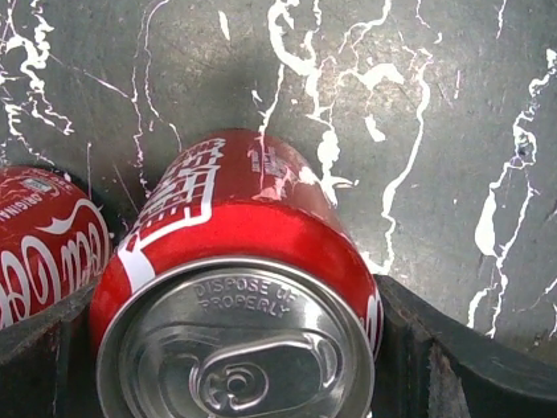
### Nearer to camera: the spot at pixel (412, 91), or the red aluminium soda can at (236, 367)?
red aluminium soda can at (236, 367)

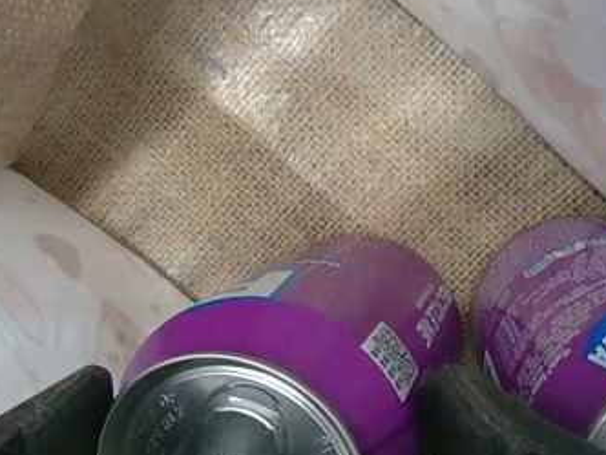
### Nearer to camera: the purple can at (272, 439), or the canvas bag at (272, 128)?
purple can

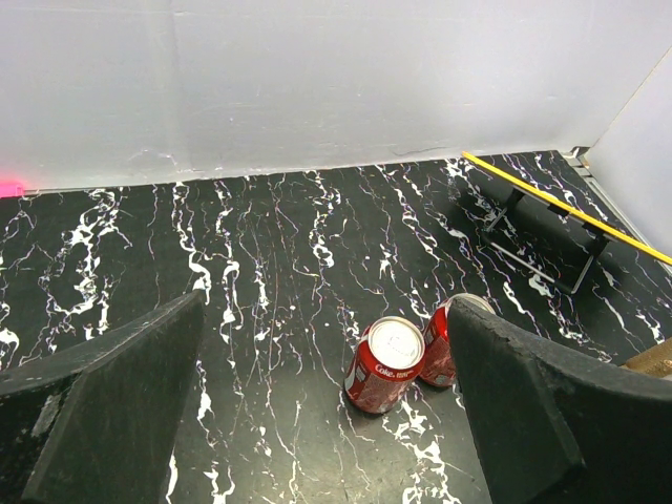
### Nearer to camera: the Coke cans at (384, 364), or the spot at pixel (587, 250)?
Coke cans at (384, 364)

